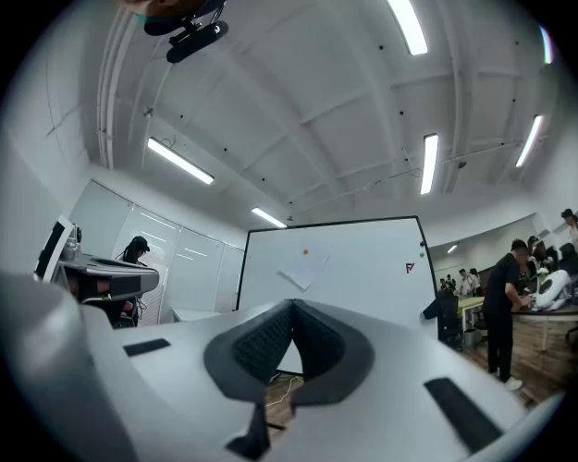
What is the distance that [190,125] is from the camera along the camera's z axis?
1.998 metres

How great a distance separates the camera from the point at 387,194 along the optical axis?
3.474 meters

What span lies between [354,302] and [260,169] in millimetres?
3238

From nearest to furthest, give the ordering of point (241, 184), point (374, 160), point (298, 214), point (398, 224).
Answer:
point (398, 224), point (374, 160), point (241, 184), point (298, 214)

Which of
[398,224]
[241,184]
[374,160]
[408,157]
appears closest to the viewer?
[398,224]

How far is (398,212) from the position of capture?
338.9 centimetres

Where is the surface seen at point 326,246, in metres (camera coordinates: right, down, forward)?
(0.236, 0.096, 0.851)

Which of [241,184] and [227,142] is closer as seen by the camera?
[227,142]

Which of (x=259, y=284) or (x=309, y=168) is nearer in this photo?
(x=259, y=284)

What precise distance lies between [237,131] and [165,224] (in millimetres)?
2341

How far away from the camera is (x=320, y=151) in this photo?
8.841 ft

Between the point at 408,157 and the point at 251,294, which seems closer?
the point at 251,294

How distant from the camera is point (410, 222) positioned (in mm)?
743

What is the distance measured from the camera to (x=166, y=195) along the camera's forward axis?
261.1cm

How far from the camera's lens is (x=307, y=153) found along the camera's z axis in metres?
2.593

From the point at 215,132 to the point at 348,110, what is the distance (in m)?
2.482

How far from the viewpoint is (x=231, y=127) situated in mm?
2165

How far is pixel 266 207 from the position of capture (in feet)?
13.592

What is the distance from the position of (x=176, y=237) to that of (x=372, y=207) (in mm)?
5168

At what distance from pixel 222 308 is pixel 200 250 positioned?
1.529 metres

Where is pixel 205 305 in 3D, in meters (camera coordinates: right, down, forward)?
(-1.945, 1.736, 2.775)

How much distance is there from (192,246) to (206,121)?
2.563m

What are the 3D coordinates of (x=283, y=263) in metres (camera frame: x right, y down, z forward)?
(-0.036, 0.211, 0.884)
